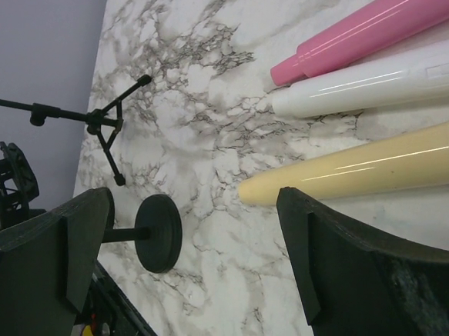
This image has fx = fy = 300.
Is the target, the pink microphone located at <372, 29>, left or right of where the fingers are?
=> Right, as far as I can tell.
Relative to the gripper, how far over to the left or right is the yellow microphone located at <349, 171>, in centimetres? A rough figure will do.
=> Roughly 11 cm to the right for the yellow microphone located at <349, 171>.
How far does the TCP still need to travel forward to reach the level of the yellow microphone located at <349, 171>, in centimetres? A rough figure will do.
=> Approximately 4 cm.
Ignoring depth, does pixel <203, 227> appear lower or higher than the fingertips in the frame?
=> In the frame, pixel <203, 227> appears lower than the fingertips.
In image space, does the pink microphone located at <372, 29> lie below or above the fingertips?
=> In the 2D image, the pink microphone located at <372, 29> is above the fingertips.
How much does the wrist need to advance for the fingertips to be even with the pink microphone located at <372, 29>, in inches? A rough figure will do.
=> 5 in in the pointing direction.
